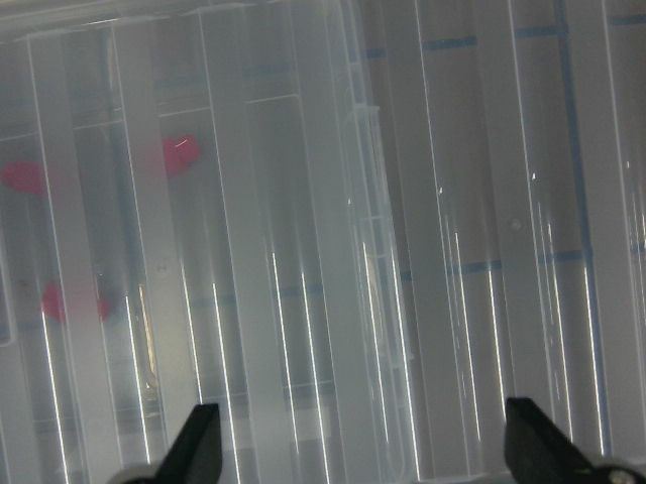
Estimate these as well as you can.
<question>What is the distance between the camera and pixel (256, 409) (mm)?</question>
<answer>Maybe 508 mm.</answer>
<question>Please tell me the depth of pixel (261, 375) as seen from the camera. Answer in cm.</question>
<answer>That's 50.7 cm.</answer>
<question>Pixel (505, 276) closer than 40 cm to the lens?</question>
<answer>No</answer>
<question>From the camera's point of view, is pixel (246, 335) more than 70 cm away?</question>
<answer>No</answer>
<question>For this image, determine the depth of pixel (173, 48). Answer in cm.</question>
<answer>It's 49.2 cm away.</answer>
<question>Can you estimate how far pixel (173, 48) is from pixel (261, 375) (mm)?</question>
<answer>Approximately 359 mm.</answer>
